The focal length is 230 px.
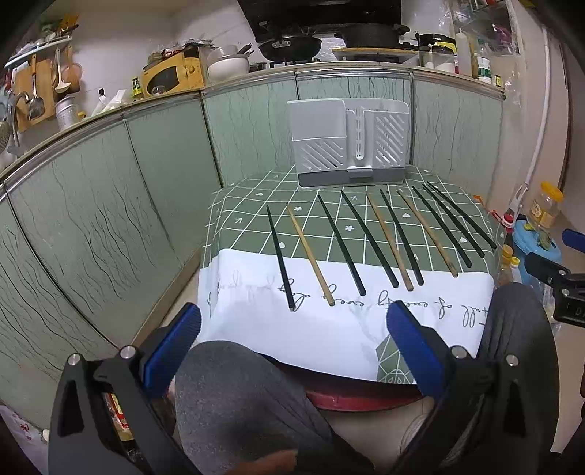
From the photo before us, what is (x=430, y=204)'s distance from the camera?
37.4 centimetres

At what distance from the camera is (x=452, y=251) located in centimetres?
27.2

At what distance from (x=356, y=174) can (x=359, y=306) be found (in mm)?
295

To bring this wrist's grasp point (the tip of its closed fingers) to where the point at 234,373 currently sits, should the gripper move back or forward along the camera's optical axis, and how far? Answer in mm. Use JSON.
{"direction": "forward", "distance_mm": 56}

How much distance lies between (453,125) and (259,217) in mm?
840

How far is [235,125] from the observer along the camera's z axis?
887 mm

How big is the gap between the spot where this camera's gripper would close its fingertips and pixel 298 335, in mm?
119

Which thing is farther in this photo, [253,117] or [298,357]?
[253,117]

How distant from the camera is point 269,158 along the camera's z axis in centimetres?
95.9

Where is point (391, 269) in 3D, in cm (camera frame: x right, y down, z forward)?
(12.5, 3.4, 26.6)

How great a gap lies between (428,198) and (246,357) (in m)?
0.428

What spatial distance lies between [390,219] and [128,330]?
2.729 feet

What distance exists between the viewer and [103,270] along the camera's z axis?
49.5 centimetres

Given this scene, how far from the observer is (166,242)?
774 millimetres

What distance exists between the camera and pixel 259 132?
0.889 m

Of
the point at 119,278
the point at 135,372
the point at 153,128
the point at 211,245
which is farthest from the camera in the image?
the point at 153,128

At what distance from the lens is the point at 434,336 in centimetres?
7.0

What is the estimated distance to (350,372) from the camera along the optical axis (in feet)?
0.653

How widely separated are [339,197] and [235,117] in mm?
732

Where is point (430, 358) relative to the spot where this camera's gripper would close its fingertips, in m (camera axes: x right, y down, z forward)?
(0.050, 0.007, -0.068)

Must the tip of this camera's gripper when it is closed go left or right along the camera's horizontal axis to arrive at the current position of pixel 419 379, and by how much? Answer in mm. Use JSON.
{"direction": "right", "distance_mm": 49}

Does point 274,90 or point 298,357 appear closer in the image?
point 298,357

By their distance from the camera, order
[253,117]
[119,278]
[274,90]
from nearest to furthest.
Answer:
[119,278], [274,90], [253,117]

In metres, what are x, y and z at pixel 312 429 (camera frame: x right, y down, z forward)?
(0.021, 0.193, 0.172)

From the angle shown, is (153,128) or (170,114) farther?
(170,114)

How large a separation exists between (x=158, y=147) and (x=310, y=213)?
0.669 meters

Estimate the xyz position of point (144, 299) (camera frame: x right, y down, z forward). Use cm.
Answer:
(-53.3, 20.2, 66.4)
